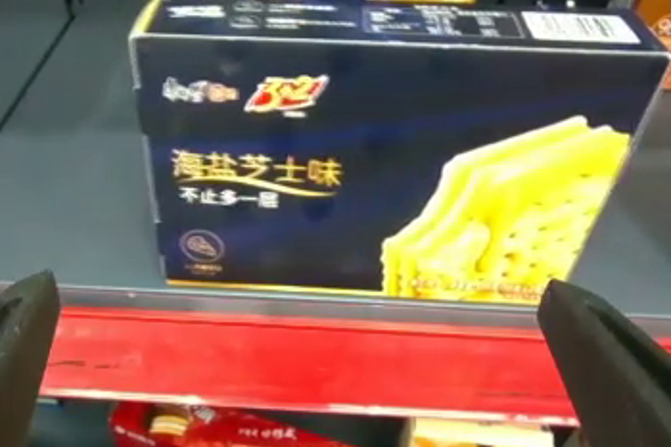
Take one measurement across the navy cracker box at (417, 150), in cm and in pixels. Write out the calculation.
Real size: about 15.3 cm
Edges: (147, 138), (626, 160)
Size in the image = sqrt((626 - 147)^2 + (160 - 138)^2) = 480 px
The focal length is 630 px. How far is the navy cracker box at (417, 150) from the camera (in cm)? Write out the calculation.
Depth = focal length * real size / size in the image = 630 * 15.3 / 480 = 20.1 cm
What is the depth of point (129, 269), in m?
0.257
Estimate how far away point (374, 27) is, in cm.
18.3
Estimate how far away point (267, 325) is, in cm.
24.2
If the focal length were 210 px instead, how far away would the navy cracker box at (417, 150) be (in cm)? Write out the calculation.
Depth = focal length * real size / size in the image = 210 * 15.3 / 480 = 6.7 cm
